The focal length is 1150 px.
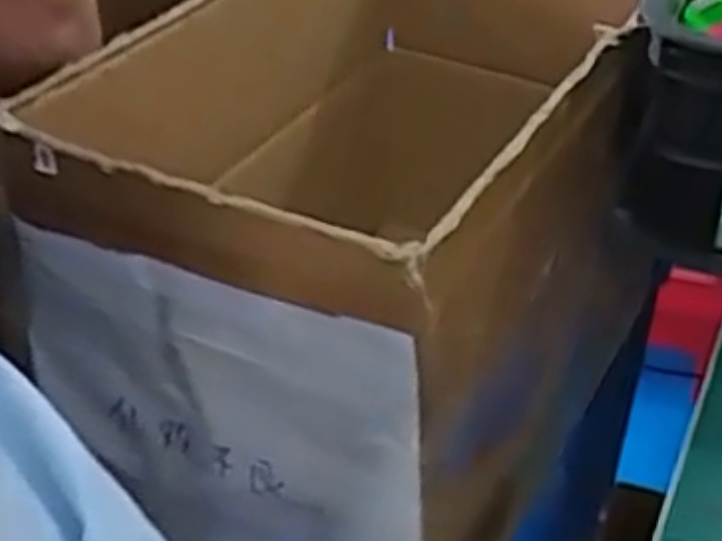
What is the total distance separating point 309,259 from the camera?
1.567 feet

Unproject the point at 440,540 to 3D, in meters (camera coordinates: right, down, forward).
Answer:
(0.039, 0.127, 0.556)

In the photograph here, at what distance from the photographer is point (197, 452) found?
0.58m

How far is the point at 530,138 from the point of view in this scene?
522 mm

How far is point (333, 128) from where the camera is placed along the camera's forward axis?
88.1cm

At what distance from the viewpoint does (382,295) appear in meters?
0.47

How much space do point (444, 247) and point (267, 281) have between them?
77 millimetres

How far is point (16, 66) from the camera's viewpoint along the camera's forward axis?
57.3 cm

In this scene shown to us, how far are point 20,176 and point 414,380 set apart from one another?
7.90 inches

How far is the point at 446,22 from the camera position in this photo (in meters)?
0.80

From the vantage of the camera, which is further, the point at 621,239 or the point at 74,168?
the point at 621,239

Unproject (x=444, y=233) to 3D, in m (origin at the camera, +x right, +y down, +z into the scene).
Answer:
(0.034, -0.015, 0.470)

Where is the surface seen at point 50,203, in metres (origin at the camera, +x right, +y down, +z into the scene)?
(-0.132, -0.030, 0.543)

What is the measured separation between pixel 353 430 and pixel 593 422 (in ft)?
1.58

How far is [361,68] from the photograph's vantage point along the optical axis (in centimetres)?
85.8

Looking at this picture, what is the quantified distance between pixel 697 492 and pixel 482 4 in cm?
41.1

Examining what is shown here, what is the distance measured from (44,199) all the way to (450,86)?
35.8 centimetres

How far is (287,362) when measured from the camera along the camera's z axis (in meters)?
0.52

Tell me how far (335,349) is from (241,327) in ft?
0.15
